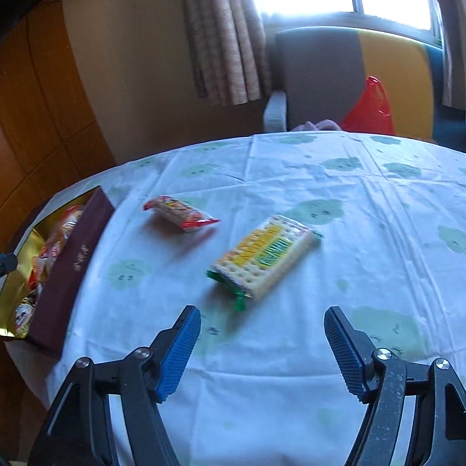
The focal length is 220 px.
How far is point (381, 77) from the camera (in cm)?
66.0
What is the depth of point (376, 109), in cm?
48.8
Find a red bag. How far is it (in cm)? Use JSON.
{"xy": [371, 107], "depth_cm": 49.4}
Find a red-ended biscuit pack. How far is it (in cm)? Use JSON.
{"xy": [179, 214], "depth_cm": 24.2}
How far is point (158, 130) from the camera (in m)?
1.282
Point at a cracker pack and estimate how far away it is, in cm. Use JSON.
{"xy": [264, 256], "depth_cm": 18.9}
